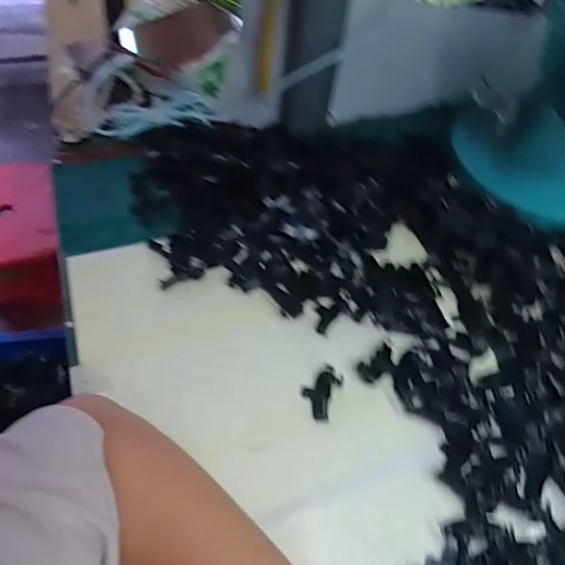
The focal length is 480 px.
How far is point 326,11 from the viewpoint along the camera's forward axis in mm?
440

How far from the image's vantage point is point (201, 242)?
44.2 cm

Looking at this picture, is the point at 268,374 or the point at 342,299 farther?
the point at 342,299

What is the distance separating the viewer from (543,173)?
0.533m

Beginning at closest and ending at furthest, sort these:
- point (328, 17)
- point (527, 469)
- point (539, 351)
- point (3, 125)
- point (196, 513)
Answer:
point (196, 513)
point (527, 469)
point (539, 351)
point (328, 17)
point (3, 125)

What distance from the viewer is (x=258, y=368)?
0.376 meters

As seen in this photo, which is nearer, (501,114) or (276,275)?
(276,275)

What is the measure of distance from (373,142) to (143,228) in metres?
0.269

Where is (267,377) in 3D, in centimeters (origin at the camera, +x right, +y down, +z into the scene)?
(-1.1, 7.3, 37.2)

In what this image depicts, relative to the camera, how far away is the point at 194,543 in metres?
0.233

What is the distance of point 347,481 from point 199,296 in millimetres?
187

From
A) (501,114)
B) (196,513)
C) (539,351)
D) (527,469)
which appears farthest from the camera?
(501,114)

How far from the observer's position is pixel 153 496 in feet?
0.795

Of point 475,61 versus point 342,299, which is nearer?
point 342,299

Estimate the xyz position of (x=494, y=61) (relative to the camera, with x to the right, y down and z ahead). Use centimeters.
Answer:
(24.0, -25.0, 54.6)

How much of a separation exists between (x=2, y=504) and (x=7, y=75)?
228.1cm

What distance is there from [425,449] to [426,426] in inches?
0.67

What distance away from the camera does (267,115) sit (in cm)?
53.8

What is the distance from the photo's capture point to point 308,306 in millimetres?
412

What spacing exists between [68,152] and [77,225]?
0.396ft

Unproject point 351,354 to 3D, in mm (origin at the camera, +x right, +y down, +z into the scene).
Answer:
(55, 58, 386)

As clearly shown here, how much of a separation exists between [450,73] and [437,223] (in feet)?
0.728

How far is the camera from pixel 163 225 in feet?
1.505
